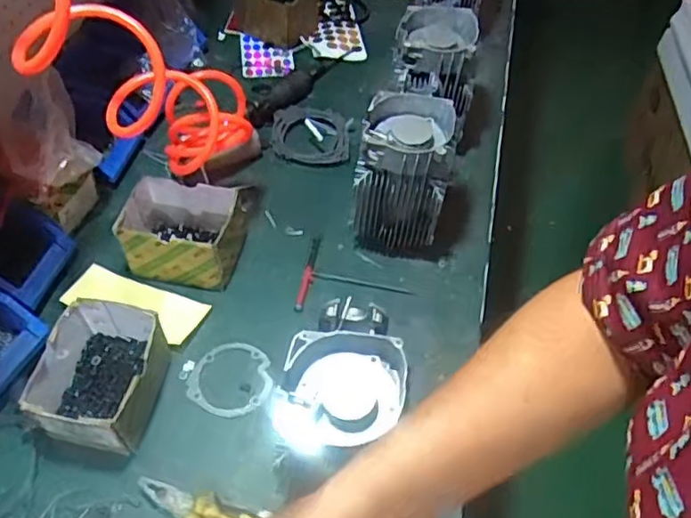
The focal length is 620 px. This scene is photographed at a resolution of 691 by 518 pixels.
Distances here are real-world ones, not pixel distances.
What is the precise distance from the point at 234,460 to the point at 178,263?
259 mm

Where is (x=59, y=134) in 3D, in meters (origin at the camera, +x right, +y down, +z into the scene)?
(-0.363, -0.157, 0.782)

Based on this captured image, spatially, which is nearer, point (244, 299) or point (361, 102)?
point (244, 299)

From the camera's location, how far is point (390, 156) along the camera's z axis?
29.35 inches

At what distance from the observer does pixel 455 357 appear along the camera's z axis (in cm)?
81.9

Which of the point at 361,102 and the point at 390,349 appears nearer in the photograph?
the point at 390,349

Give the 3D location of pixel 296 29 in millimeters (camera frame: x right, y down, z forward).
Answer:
(-89, -421, 1132)

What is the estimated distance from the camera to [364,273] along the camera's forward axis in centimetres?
88.3

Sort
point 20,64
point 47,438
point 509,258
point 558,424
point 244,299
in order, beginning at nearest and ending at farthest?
point 558,424 < point 20,64 < point 47,438 < point 244,299 < point 509,258

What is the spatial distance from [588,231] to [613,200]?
0.449 ft

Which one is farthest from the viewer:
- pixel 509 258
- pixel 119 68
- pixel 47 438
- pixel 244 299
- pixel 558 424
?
pixel 509 258

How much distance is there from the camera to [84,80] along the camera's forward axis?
3.076ft

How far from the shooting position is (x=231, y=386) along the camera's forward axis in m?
0.772

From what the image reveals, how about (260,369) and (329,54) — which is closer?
(260,369)

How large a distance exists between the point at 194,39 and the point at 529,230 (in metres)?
1.459

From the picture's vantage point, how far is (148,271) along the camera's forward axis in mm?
834

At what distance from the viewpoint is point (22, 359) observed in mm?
729

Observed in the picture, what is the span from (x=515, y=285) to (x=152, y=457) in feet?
5.918

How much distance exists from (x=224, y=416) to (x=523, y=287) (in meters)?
1.756

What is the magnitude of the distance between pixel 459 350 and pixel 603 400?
17.58 inches

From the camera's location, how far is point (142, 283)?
845 millimetres

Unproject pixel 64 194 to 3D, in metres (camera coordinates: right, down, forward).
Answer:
(-0.382, -0.088, 0.838)

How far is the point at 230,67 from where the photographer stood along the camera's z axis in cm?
113.2
